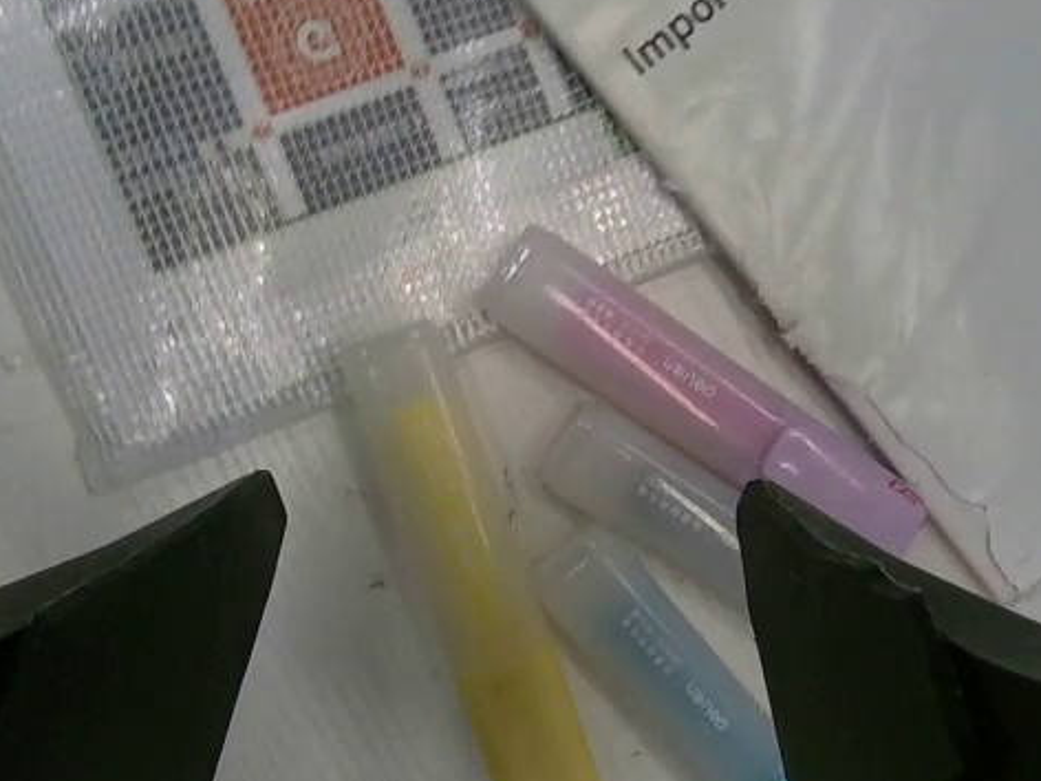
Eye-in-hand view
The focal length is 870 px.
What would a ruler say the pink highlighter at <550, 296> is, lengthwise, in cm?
I'd guess 11.6 centimetres.
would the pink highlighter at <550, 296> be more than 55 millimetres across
nope
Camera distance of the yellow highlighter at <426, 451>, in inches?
I'd estimate 7.6 inches.
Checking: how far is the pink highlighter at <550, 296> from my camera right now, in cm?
That's 19.3 centimetres.
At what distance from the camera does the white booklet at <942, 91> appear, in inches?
Approximately 7.9 inches.
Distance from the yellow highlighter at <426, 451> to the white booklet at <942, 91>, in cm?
The distance is about 14.6 centimetres.
